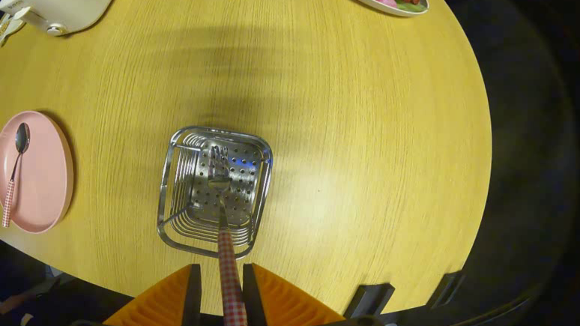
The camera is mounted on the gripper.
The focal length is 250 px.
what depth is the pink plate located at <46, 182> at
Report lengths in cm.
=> Roughly 22.2 cm
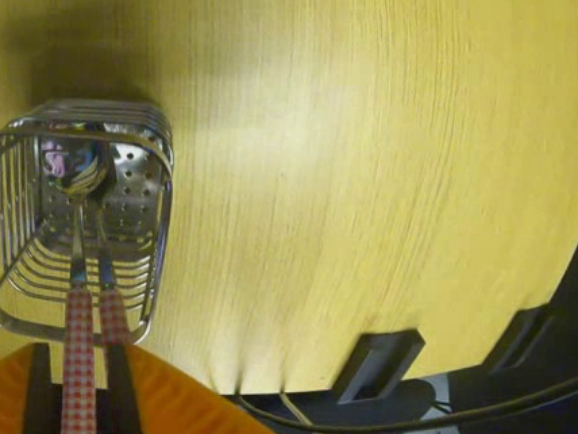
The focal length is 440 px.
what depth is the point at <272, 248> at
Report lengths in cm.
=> Roughly 28.3 cm
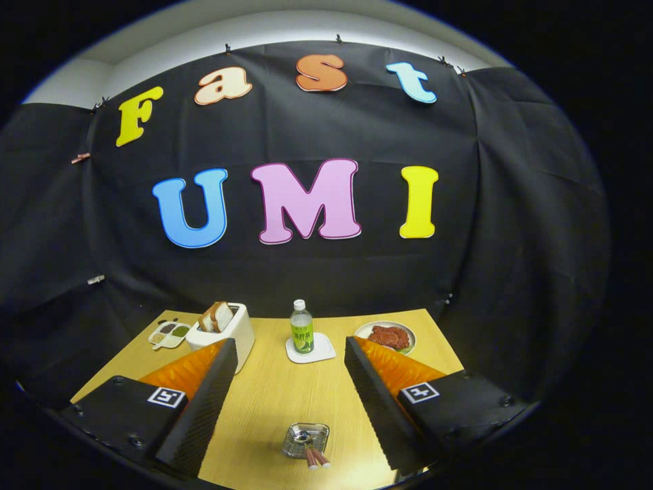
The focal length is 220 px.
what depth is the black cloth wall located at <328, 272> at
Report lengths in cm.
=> Roughly 84.8 cm
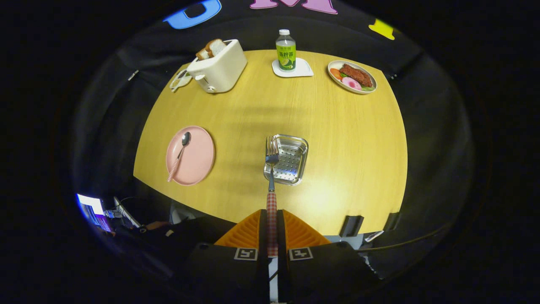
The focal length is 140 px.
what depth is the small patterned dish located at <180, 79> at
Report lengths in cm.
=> Roughly 48.9 cm
